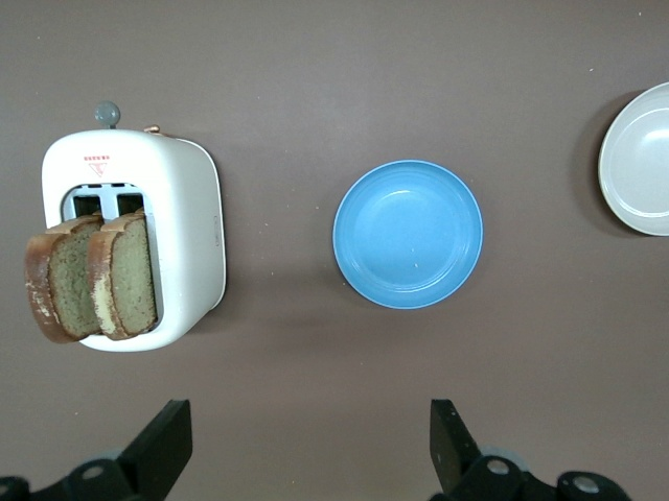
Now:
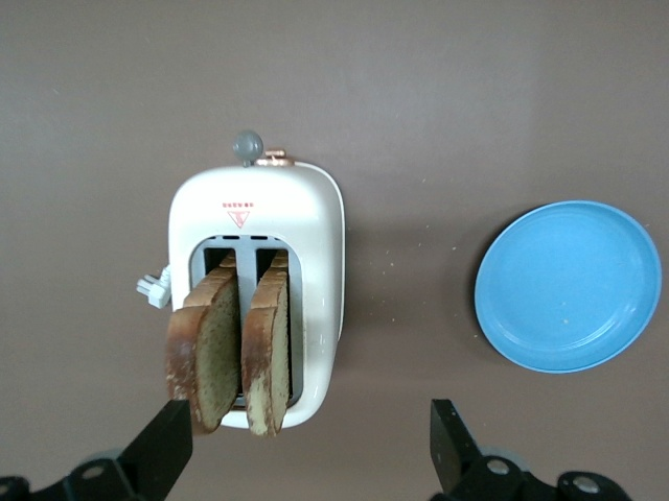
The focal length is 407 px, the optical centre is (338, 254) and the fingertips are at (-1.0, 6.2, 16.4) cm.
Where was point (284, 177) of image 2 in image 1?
[137, 136]
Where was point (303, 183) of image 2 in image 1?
[154, 140]
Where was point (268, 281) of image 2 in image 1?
[123, 217]
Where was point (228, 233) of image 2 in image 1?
[91, 181]
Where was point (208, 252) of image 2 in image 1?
[79, 201]
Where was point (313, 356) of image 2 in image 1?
[169, 282]
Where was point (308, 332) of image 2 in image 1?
[163, 261]
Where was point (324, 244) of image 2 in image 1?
[173, 188]
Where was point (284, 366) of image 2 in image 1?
[144, 290]
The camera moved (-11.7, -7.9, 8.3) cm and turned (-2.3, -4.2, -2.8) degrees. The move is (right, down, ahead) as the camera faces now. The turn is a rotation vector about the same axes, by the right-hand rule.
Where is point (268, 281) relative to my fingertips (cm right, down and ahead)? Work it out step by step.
Match in image 1: (123, 217)
Lens distortion: small
With the camera's turn undone = (123, 217) rotated by (2.3, 4.2, 2.8) degrees = (161, 193)
Disparity in x = 161 − 268 = -107 px
Pixels from centre = 161 − 338 = -177 px
Depth = (focal length × move right − pixels from centre × move ahead) / disparity = (407 × (-11.7) − (-177) × 8.3) / (-107) = (-4761.9 − (-1469.1)) / (-107) = -3292.8 / (-107) = 30.8 cm
Right of the camera = (x − centre x) × depth / focal length = (268 − 338) × 30.8 / 407 = -5.3 cm
Down from the camera = (y − centre y) × depth / focal length = (281 − 254) × 30.8 / 407 = 2.0 cm
From the fingertips = (right, down, depth) − fingertips = (-5.3, 2.0, 30.8) − (-1.0, 6.2, 16.4) = (-4.3, -4.2, 14.4) cm
Would closing now pinch that exact spot? no
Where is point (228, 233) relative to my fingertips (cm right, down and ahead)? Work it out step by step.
Match in image 1: (91, 181)
Lens distortion: small
With the camera's turn undone = (91, 181) rotated by (2.3, 4.2, 2.8) degrees = (132, 156)
Disparity in x = 132 − 228 = -96 px
Pixels from centre = 132 − 338 = -206 px
Depth = (focal length × move right − pixels from centre × move ahead) / disparity = (407 × (-11.7) − (-206) × 8.3) / (-96) = (-4761.9 − (-1709.8)) / (-96) = -3052.1 / (-96) = 31.8 cm
Right of the camera = (x − centre x) × depth / focal length = (228 − 338) × 31.8 / 407 = -8.6 cm
Down from the camera = (y − centre y) × depth / focal length = (233 − 254) × 31.8 / 407 = -1.6 cm
From the fingertips = (right, down, depth) − fingertips = (-8.6, -1.6, 31.8) − (-1.0, 6.2, 16.4) = (-7.6, -7.8, 15.4) cm
Would closing now pinch that exact spot? no
